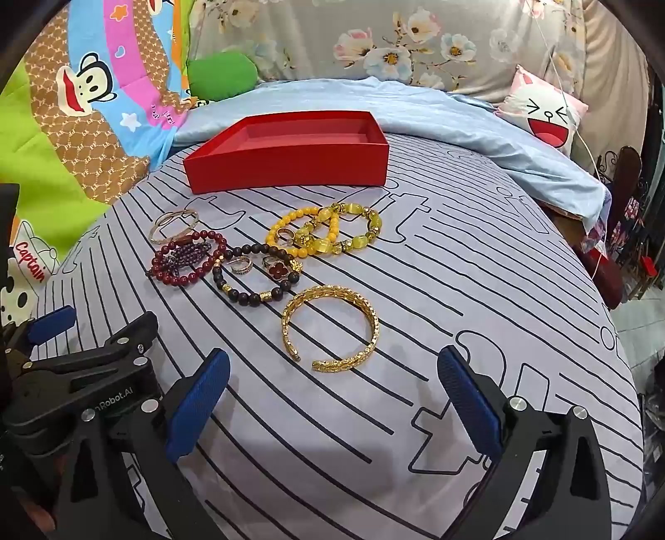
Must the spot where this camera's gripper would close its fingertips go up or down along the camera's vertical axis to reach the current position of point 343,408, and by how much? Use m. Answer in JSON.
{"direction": "down", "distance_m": 0.030}

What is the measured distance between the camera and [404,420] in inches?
4.47

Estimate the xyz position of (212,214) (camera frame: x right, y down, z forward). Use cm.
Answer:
(-12.9, -6.9, 24.6)

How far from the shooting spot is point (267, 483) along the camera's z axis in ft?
0.30

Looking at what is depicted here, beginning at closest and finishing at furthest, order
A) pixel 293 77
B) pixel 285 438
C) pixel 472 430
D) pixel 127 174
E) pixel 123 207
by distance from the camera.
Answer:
1. pixel 472 430
2. pixel 285 438
3. pixel 123 207
4. pixel 127 174
5. pixel 293 77

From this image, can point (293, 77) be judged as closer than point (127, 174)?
No

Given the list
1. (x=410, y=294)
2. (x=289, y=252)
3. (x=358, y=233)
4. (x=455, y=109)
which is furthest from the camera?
(x=455, y=109)

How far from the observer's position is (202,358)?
5.44 inches

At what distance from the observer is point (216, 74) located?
0.74m

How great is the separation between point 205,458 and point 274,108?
0.65 metres

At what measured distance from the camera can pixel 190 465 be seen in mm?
91

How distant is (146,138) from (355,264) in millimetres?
587

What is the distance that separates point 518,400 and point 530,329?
0.384 ft

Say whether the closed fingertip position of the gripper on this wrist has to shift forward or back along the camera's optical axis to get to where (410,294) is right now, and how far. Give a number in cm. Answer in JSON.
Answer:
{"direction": "forward", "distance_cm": 4.4}

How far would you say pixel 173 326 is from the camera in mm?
154

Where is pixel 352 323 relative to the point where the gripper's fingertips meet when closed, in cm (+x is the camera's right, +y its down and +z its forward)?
(1.0, -0.9, 2.9)

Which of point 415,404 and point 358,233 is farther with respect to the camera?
point 358,233

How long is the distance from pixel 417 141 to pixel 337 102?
0.870 ft

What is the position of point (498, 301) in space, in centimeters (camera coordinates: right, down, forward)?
(12.3, 1.6, 16.5)

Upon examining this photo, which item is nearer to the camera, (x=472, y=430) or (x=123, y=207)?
(x=472, y=430)

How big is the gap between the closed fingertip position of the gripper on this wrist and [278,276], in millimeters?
77

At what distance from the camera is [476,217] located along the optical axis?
0.787 feet

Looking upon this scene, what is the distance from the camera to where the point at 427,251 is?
20.3 centimetres

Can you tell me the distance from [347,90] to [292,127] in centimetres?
56.5

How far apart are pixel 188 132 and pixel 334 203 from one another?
46.6cm

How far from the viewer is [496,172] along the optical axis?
1.159 feet

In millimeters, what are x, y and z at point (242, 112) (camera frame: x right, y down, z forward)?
(-217, -397, 491)
